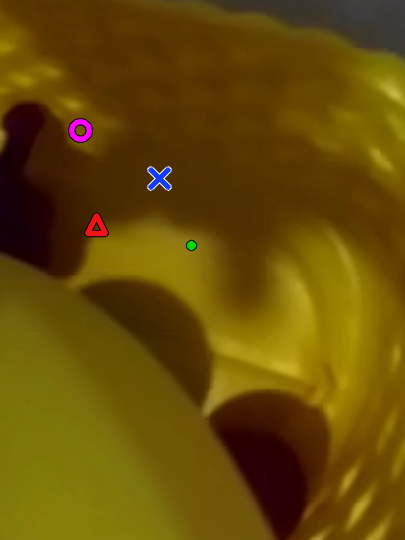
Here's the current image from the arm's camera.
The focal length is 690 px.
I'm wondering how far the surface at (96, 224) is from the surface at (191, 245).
About 3.4 cm apart.
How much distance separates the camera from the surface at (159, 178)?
The surface at (159, 178) sits about 23.9 cm away.
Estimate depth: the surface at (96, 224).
24.2 cm or so.
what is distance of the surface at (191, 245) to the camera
It's about 24.1 cm away.
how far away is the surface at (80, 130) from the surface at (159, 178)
Close to 3.3 cm.
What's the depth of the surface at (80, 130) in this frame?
23.7 cm.
